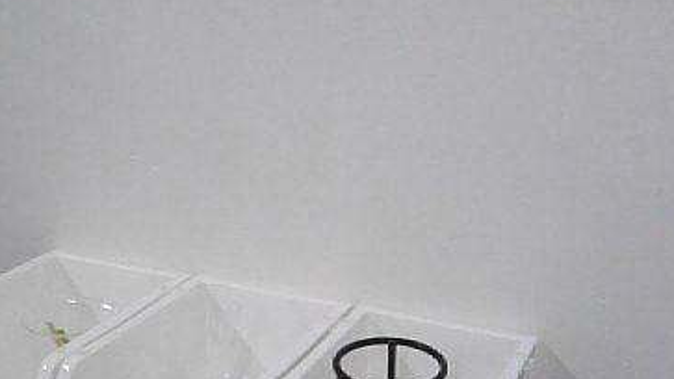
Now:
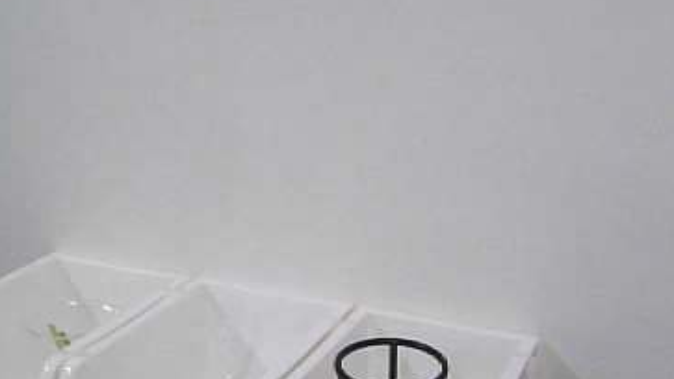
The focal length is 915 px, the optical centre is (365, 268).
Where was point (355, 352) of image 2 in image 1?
[354, 351]
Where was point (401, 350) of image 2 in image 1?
[400, 349]
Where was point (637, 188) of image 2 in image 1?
[637, 189]
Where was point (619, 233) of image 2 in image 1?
[618, 233]
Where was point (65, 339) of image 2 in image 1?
[64, 336]
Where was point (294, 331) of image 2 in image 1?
[293, 330]
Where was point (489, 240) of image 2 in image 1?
[488, 240]
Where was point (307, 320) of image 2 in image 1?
[306, 319]
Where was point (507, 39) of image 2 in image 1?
[508, 40]
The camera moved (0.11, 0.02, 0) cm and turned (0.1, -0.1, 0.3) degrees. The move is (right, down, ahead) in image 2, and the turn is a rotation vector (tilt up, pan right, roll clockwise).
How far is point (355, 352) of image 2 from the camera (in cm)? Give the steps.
Same point in image 1: (354, 351)
Lens distortion: small
With the camera's turn undone = (354, 351) rotated by (-0.1, 0.1, -0.3) degrees = (356, 353)
Shift in x = 356 − 355 = 1 px, too small to triangulate
Estimated depth ≈ 67.6 cm
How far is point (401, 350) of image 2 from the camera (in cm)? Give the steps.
Same point in image 1: (400, 349)
Lens distortion: small
With the camera's turn undone = (400, 349) rotated by (-0.1, 0.1, -0.3) degrees = (402, 350)
Shift in x = 402 − 401 = 1 px, too small to triangulate
Estimated depth ≈ 69.3 cm
